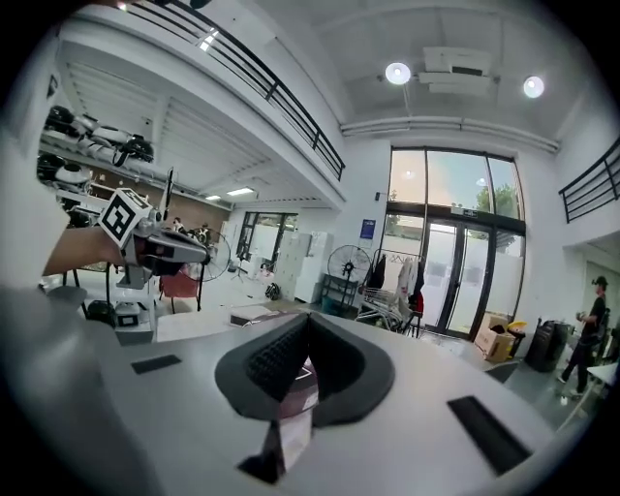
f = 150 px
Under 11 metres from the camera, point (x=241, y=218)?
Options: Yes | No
Yes
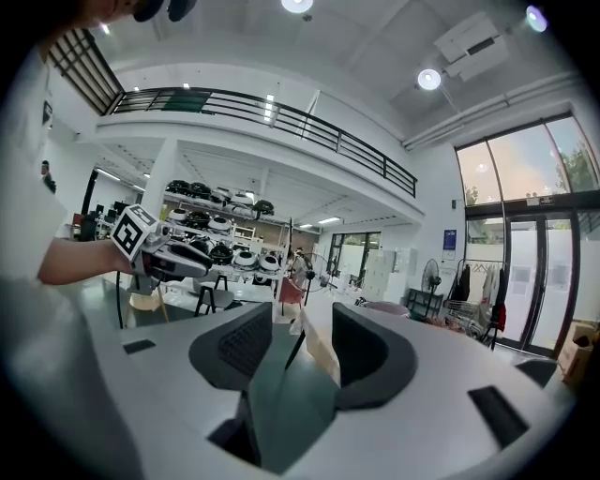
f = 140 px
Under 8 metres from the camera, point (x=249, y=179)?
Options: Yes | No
Yes
